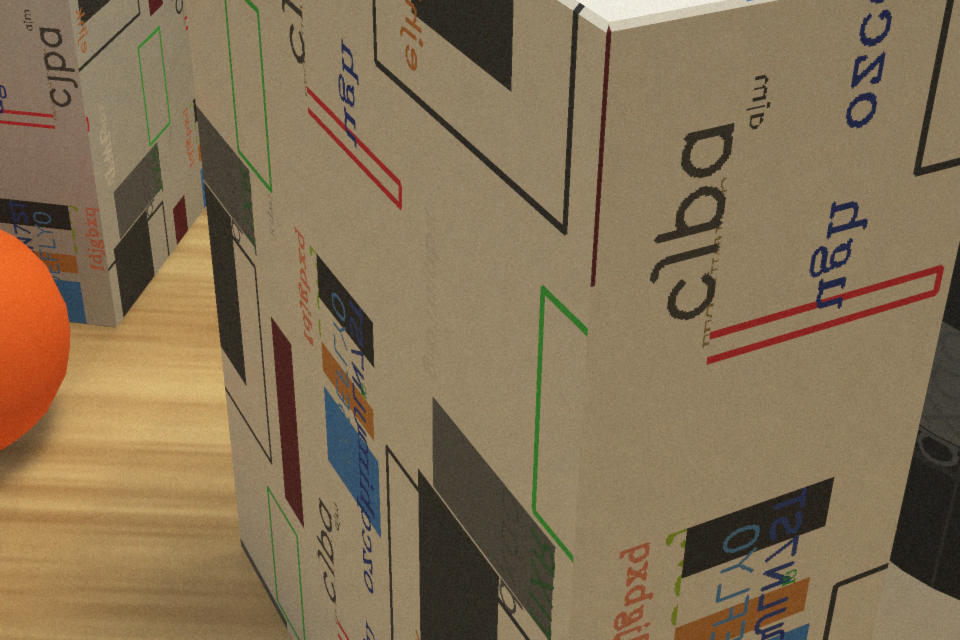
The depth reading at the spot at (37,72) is 43 centimetres.
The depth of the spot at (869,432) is 21 centimetres.
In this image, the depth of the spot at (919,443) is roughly 31 centimetres.
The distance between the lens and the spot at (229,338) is 34 centimetres.
